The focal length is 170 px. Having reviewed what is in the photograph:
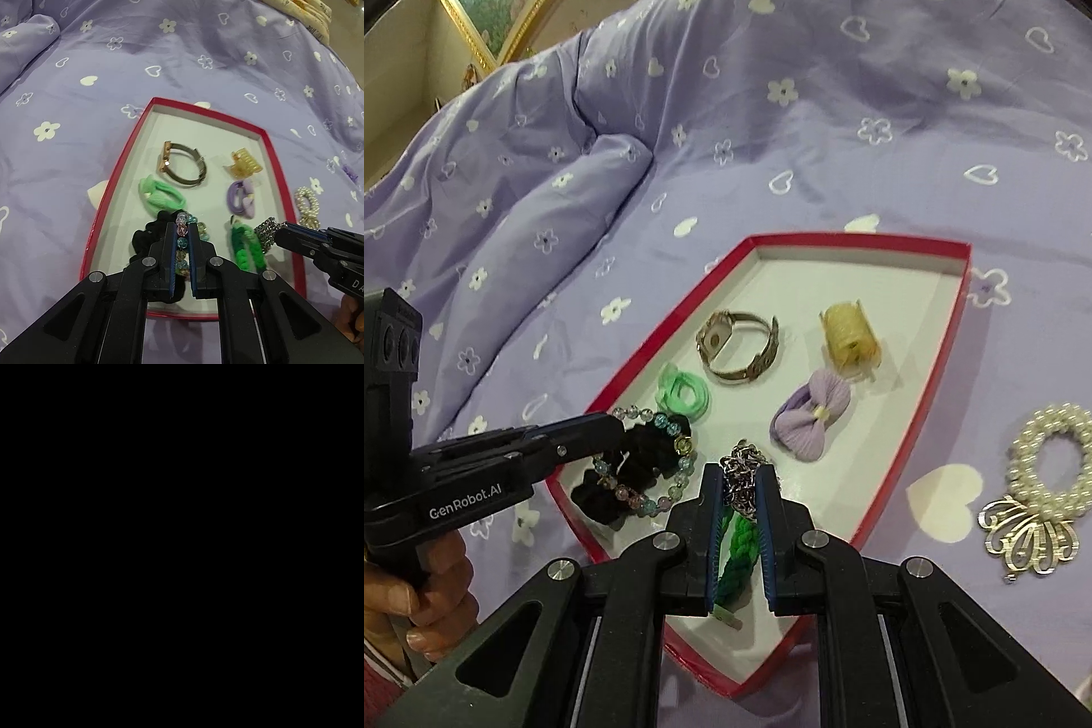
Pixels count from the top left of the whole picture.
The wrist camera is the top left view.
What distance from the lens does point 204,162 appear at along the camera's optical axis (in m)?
0.22

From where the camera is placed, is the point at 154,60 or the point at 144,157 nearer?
the point at 144,157

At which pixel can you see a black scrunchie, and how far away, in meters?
[147,237], 0.139 meters

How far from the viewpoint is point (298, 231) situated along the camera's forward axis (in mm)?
124

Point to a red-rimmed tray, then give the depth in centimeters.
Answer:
(270,146), 26.5 centimeters

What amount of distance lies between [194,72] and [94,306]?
0.43 metres

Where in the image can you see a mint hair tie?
(161, 194)

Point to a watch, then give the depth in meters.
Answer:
[183,165], 0.223 meters

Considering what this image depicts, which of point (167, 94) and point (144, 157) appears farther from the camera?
point (167, 94)

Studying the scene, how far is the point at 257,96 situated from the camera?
0.38 metres

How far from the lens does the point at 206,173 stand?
0.22 metres

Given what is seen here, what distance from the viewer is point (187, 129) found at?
270 millimetres

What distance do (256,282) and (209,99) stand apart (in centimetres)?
35.5

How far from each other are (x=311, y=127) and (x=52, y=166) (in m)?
0.65

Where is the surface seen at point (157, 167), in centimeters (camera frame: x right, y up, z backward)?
(-3.0, 1.8, -21.0)

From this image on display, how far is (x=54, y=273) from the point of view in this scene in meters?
0.10

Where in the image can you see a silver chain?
[266,234]

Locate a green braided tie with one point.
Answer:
[245,246]

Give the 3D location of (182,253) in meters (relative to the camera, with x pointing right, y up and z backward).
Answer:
(0.001, -0.052, -0.119)

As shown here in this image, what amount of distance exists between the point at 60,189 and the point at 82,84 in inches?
9.24

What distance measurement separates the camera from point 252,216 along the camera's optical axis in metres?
0.20

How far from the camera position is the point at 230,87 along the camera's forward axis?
14.37 inches

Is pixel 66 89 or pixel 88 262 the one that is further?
pixel 66 89
